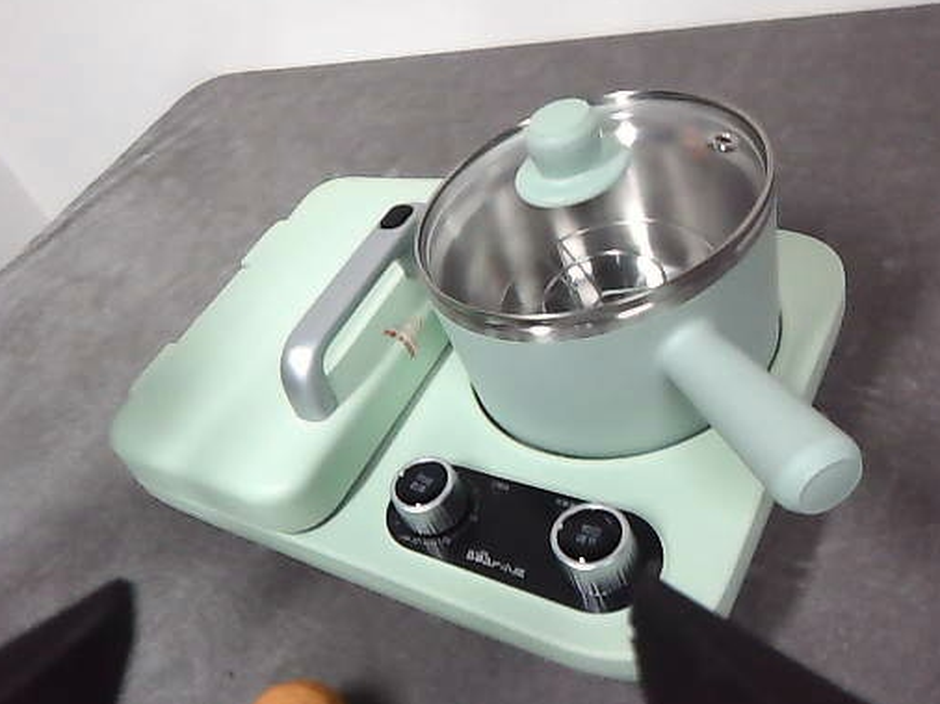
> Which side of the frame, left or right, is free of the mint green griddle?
Right
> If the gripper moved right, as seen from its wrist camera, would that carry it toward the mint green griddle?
No
